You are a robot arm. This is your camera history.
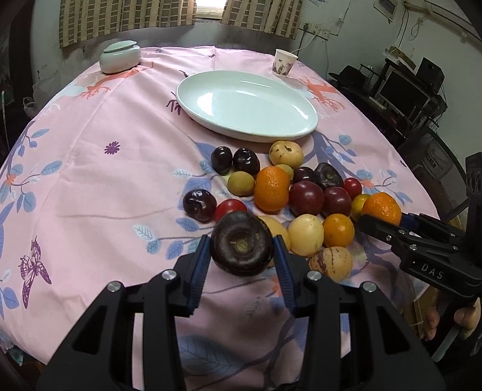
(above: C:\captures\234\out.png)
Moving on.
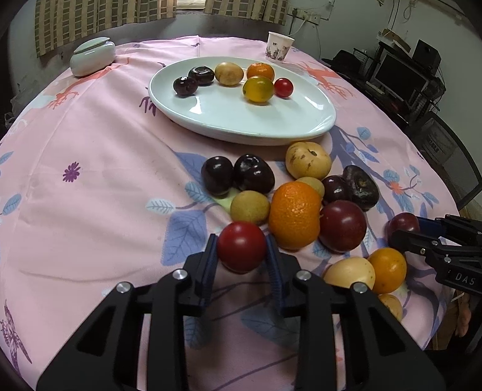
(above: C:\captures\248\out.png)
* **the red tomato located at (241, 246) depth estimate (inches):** 4.0
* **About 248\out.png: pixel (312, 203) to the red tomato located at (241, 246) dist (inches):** 2.0
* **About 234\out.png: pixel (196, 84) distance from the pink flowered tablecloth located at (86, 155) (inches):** 9.5
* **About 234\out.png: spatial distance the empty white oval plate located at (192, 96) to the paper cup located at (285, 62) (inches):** 13.7
